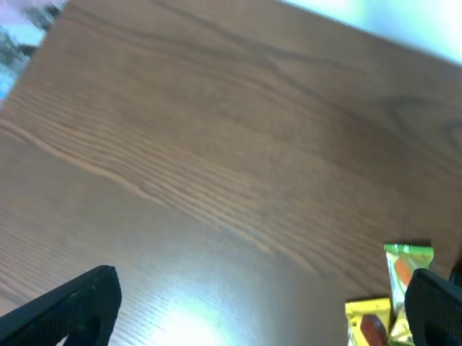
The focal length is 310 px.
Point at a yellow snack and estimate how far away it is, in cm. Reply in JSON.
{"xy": [368, 312], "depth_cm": 37.7}
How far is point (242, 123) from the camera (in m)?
0.444
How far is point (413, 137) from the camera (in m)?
0.432
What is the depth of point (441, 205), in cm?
41.3
